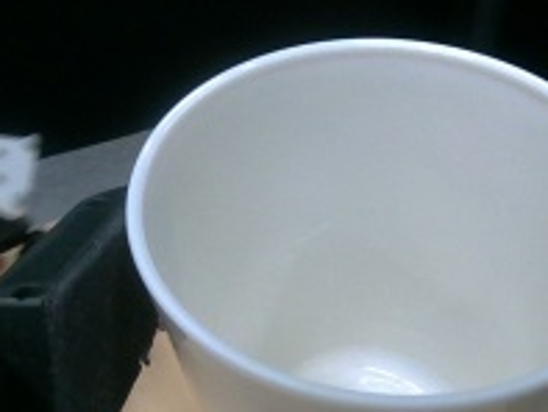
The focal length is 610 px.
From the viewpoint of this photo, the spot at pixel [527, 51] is 145.2 cm away.
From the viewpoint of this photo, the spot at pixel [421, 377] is 14.8 cm away.
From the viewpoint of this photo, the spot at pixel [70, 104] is 83.3 cm away.
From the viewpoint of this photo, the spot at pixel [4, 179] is 27.4 cm away.
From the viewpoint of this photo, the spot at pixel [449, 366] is 14.1 cm away.
